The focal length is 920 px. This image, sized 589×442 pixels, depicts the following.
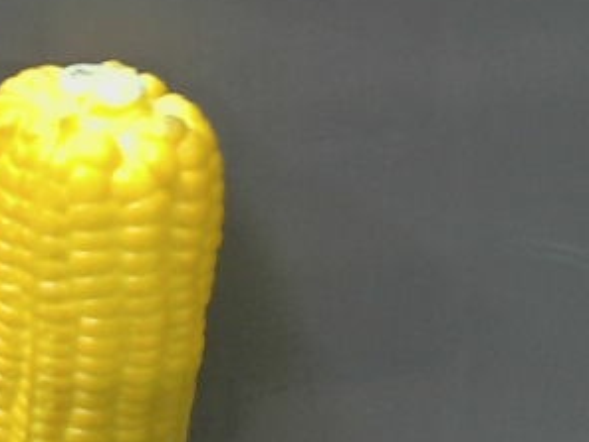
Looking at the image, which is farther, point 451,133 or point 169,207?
point 451,133

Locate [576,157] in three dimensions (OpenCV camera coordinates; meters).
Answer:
(0.061, -0.014, 0.210)

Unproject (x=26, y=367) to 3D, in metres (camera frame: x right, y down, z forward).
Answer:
(-0.050, 0.027, 0.167)

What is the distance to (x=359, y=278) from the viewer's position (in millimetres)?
218

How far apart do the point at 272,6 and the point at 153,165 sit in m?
0.051

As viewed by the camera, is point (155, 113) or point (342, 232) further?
point (342, 232)

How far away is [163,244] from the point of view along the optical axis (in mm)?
161

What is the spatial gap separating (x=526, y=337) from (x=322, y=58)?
0.087 m

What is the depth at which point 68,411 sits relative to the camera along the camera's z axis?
171 millimetres

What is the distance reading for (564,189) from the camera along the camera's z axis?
0.213 m

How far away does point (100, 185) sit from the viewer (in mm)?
153

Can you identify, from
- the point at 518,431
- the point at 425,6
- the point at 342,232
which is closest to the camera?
the point at 425,6

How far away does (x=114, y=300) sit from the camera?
0.527 feet

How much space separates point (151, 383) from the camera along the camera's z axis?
0.173 m

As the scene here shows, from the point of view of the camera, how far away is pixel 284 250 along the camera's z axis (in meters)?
0.213

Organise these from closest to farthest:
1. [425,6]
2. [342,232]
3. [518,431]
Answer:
1. [425,6]
2. [342,232]
3. [518,431]

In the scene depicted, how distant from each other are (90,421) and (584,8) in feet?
0.424

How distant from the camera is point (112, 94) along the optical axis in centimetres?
16.1

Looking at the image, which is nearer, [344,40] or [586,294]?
[344,40]

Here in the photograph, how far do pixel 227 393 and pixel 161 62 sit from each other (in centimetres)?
8.6

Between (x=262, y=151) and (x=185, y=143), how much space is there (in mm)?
43

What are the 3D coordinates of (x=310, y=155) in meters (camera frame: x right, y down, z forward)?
(0.003, -0.014, 0.203)

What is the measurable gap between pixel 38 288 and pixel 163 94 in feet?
0.141
